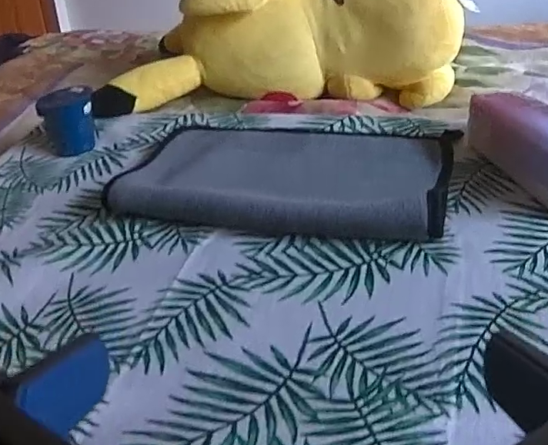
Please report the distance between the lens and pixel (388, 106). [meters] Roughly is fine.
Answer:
Looks like 0.69m.
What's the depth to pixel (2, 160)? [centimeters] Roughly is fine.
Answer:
Looks like 60cm.
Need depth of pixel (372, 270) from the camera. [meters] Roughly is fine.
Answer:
About 0.39m.
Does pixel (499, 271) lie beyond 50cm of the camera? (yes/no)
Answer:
No.
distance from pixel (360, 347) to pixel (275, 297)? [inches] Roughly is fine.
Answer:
Best guess: 3in.
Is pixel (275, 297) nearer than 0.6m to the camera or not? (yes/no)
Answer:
Yes.
